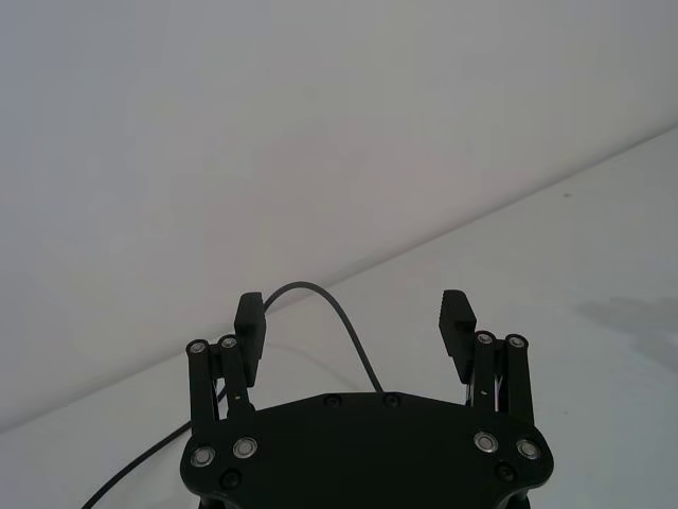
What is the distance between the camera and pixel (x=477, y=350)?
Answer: 14.5 centimetres
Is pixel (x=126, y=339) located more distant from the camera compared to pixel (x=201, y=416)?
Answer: yes
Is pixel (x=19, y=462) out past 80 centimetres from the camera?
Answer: no
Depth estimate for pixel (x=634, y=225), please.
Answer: 43.5 centimetres
